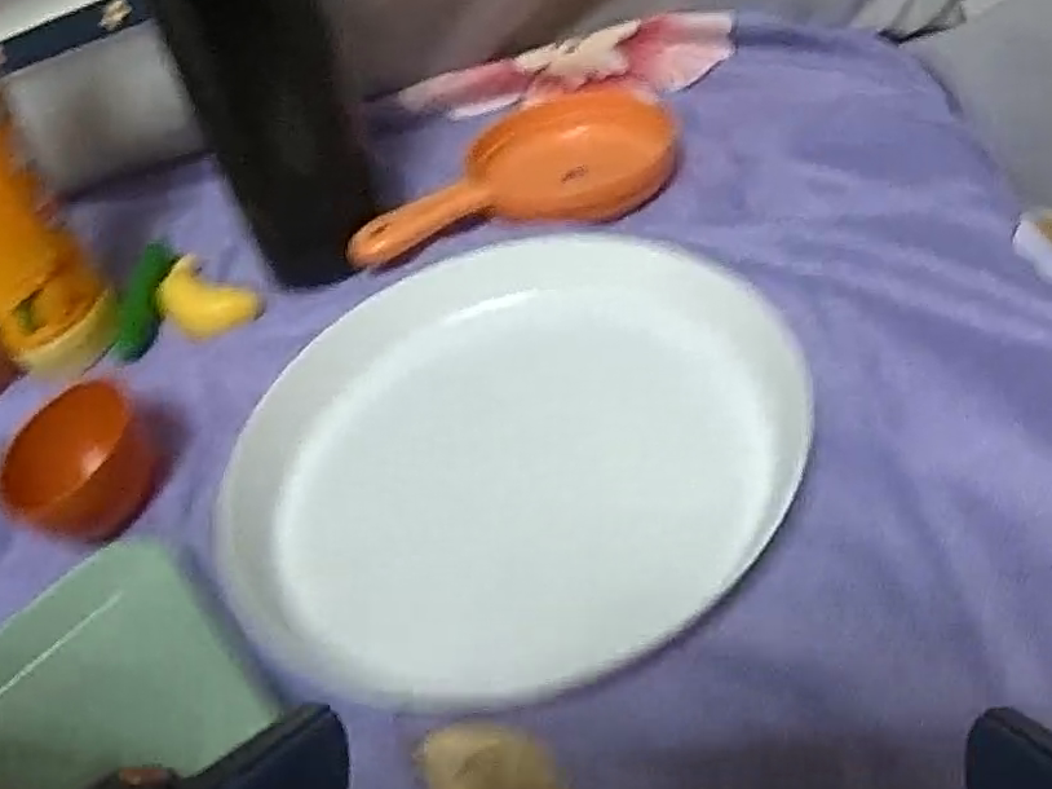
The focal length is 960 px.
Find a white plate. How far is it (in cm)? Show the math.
Location: (516, 458)
Edges: (236, 616), (789, 329)
Size in pixels = √((789 - 236)² + (616 - 329)²) = 623 px
Physical size ≈ 19.2 cm
Distance from the camera = focal length · physical size / size in pixels = 960 · 19.2 / 623 = 29.6 cm
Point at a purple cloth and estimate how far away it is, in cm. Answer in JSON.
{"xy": [891, 355], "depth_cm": 31.3}
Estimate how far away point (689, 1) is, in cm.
44.0
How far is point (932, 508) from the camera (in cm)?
27.2
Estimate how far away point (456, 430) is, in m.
0.315
